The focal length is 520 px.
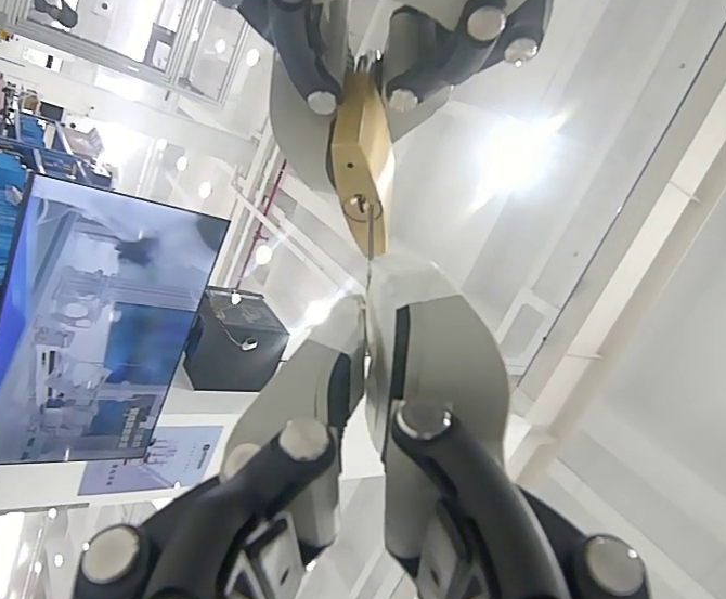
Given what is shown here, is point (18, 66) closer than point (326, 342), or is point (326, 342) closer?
point (326, 342)

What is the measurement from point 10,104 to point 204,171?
1735 millimetres

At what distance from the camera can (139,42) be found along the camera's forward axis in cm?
375.0

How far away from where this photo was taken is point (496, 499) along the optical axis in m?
0.076

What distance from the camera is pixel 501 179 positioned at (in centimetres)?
376.3

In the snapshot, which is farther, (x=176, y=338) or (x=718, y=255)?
(x=718, y=255)

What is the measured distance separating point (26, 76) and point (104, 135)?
2.886 ft

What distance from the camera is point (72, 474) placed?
10.083 ft

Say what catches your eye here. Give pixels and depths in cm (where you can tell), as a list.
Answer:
- small silver metal key (374, 247)
- small brass-coloured metal padlock (360, 154): 13.5 cm

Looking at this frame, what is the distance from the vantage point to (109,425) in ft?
8.088

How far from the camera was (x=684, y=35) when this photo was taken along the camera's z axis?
288.1cm

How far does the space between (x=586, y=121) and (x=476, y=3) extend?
3.673 meters

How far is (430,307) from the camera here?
0.102 metres

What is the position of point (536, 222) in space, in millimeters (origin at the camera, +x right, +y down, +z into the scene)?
(1208, -524, 3546)

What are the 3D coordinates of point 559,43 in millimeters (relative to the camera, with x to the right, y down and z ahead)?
(1344, -1714, 3473)

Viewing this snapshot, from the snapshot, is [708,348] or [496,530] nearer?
[496,530]

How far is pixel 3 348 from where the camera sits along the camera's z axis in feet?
6.382

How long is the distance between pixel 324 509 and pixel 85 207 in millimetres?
2077
